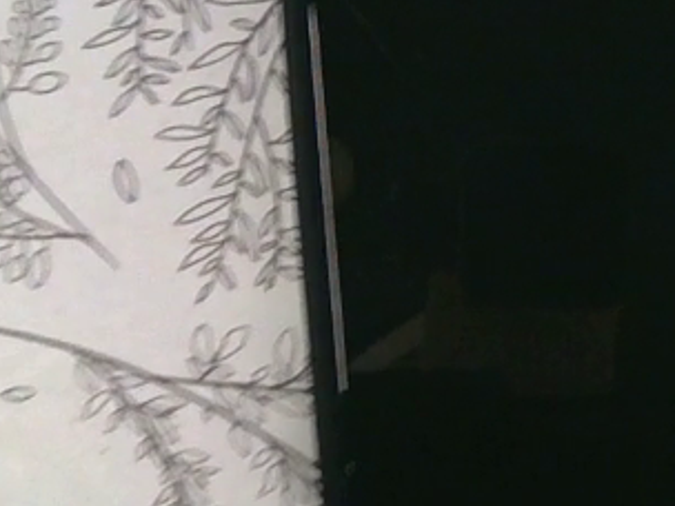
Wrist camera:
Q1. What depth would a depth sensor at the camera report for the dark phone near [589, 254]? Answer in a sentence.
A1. From where the picture was taken, the dark phone near [589, 254] is about 4.8 inches away.

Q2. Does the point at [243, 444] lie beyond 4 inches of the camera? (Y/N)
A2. Y

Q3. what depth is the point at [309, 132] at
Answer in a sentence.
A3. The scene depth at the point at [309, 132] is 5.0 inches.

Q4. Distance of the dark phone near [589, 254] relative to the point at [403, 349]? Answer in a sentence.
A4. Taking depth into account, the point at [403, 349] and the dark phone near [589, 254] are 1.1 inches apart.

